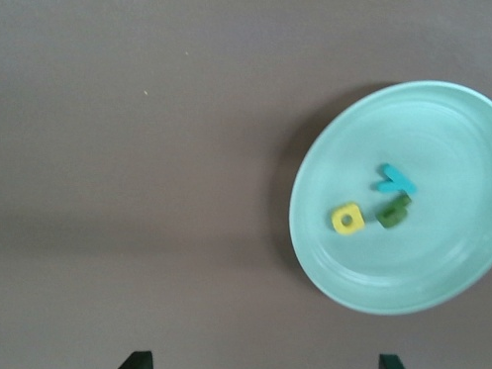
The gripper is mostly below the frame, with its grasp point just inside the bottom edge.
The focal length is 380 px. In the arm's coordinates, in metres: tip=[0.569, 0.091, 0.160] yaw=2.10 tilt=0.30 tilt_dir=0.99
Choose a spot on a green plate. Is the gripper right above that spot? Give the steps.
Green plate: pixel (441, 281)
Spot straight below the gripper: (251, 220)
Offset right in the picture ≈ 0.171 m
Offset up in the picture ≈ -0.066 m
Picture right, in the arm's axes = (cos(yaw), sin(yaw)) = (cos(2.10), sin(2.10)) = (-0.505, 0.863)
Picture up, in the arm's axes = (-sin(yaw), cos(yaw)) = (-0.863, -0.505)
Move = offset right × picture right + offset up × picture up = 0.171 × (-0.505, 0.863) + (-0.066) × (-0.863, -0.505) = (-0.029, 0.181) m
Target = tip + move = (0.569, 0.091) + (-0.029, 0.181) = (0.540, 0.272) m
Distance to move = √((-0.029)² + 0.181²) = 0.183 m
Lined up (within 0.02 m)? 0.183 ≥ 0.02, so no
